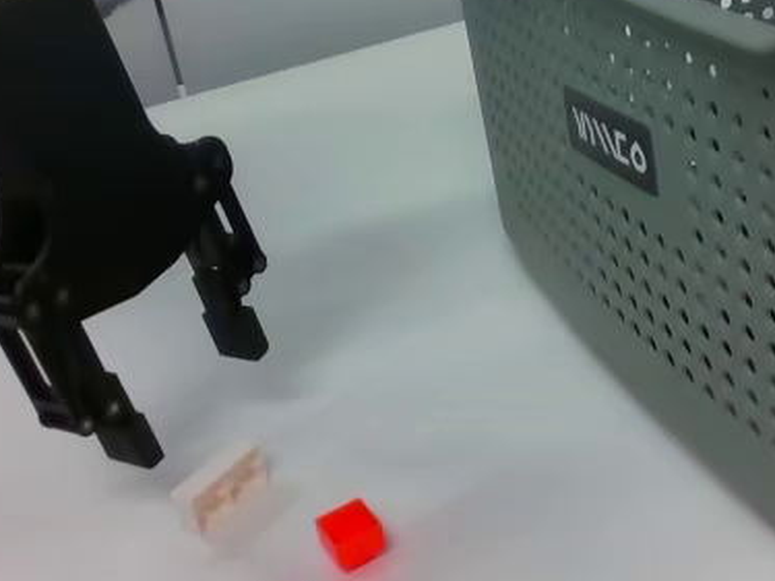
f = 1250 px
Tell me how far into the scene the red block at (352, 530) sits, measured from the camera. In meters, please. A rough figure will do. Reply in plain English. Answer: Along the camera's viewing axis, the red block at (352, 530) is 0.38m out.
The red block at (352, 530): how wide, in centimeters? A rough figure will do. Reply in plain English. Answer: Width-wise, the red block at (352, 530) comes in at 2cm.
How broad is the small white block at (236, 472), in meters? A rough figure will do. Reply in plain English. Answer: For the small white block at (236, 472), the width is 0.02m.
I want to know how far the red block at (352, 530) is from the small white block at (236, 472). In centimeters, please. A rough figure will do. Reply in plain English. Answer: The red block at (352, 530) and the small white block at (236, 472) are 6cm apart.
